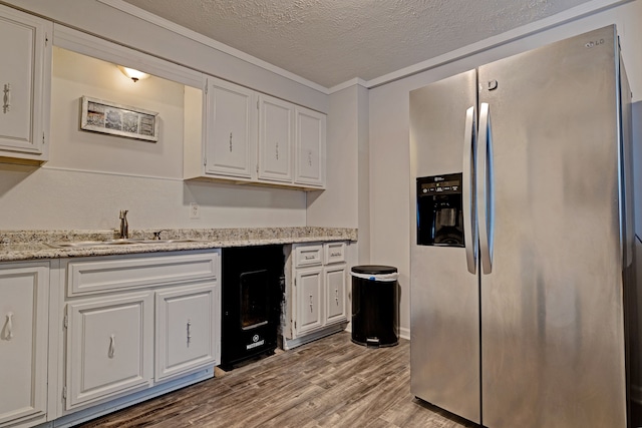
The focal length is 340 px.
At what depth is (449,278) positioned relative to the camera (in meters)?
1.78

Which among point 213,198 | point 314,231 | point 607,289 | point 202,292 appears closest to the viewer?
point 607,289

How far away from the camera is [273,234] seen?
3416 millimetres

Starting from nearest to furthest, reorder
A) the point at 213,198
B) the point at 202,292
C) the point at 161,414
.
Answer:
the point at 161,414, the point at 202,292, the point at 213,198

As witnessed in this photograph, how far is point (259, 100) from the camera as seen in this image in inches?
119

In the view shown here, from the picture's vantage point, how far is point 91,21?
2076 millimetres

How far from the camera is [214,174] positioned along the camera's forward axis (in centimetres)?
270

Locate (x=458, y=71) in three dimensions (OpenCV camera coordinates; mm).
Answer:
(1193, -1232, 2898)

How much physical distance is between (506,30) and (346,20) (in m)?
1.22

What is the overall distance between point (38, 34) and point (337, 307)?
113 inches

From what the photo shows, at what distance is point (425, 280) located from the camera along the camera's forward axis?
189 centimetres

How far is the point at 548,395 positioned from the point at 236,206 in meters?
2.63

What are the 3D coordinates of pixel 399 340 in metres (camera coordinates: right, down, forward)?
(0.72, 1.15, 3.05)

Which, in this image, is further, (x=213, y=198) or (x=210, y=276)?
(x=213, y=198)

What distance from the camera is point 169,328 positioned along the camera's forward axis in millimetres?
2021

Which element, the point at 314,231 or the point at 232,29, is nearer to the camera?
the point at 232,29

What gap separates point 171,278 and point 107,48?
153 cm

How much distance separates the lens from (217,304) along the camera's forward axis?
2266 mm

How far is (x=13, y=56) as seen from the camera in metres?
1.81

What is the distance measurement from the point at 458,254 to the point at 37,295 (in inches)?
81.4

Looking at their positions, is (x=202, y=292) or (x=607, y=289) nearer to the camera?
(x=607, y=289)

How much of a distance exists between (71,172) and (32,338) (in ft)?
3.78

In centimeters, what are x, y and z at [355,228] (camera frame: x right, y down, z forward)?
(34, 14, 330)
